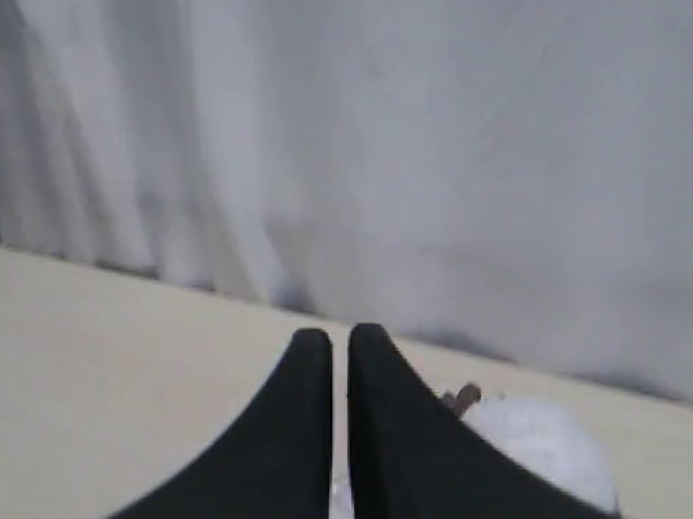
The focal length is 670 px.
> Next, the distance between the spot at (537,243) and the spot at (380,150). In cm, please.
Best guess: 18.0 cm.
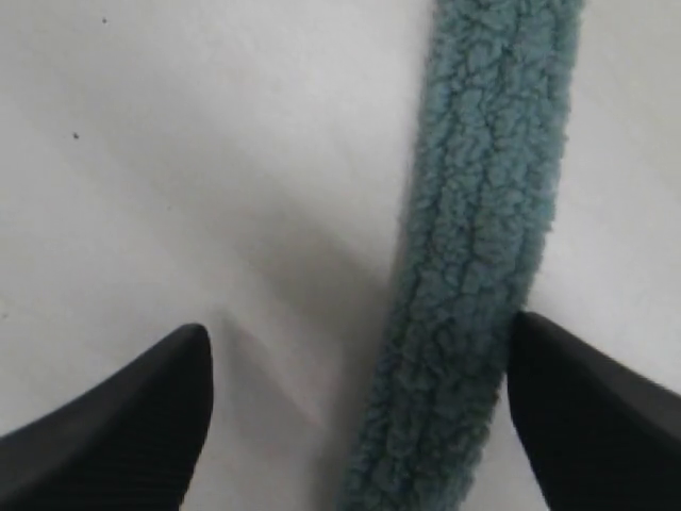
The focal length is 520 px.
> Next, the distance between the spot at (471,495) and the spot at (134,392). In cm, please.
Best guess: 11.7 cm.
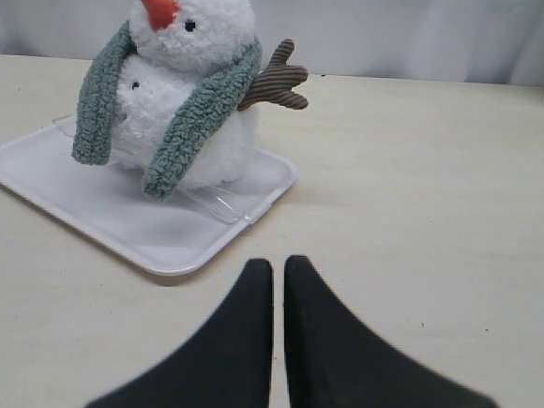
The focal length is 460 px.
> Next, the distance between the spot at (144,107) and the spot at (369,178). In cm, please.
Best guess: 25.0 cm.
